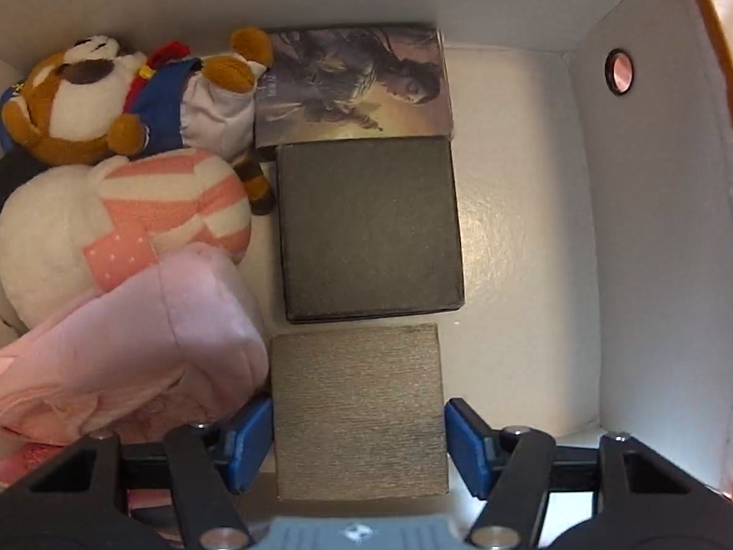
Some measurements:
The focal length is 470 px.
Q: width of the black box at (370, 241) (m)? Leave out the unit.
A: 0.070
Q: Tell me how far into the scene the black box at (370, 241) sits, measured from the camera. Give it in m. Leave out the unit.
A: 0.179
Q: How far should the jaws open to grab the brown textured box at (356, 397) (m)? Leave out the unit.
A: 0.049
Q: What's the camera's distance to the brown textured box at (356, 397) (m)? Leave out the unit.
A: 0.134
